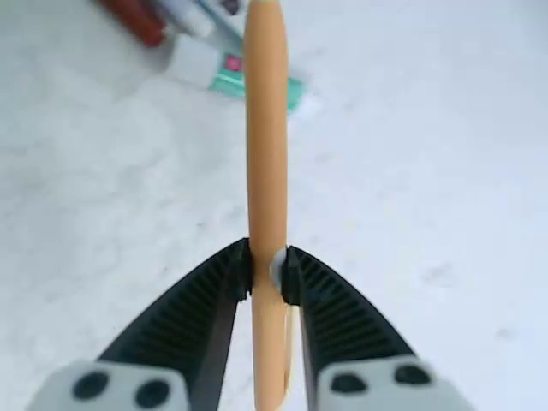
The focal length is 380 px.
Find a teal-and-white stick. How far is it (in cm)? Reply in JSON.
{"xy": [229, 72], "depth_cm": 21.2}
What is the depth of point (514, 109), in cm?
33.5
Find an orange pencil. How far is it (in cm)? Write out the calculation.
Pixel: (266, 138)
Opposite edges: (248, 205), (287, 205)
Apparent span = 287 − 248 = 39 px
Physical span ≈ 1.3 cm
Depth = focal length × physical span ÷ apparent span = 380 × 1.3 ÷ 39 = 12.7 cm
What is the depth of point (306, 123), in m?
0.26
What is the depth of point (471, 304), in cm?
35.3
